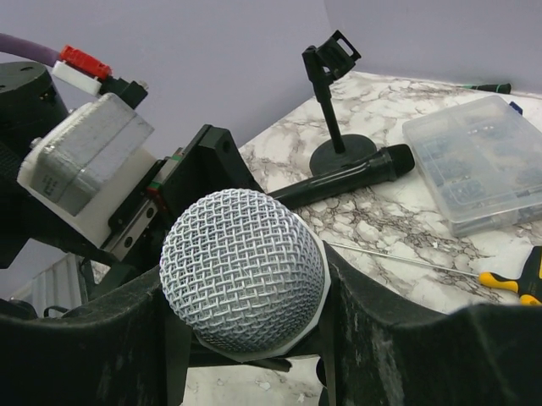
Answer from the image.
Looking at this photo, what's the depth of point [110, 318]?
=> Approx. 6.9 cm
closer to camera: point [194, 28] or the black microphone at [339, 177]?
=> The black microphone at [339, 177]
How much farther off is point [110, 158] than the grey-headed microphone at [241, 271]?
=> Approx. 3.5 cm
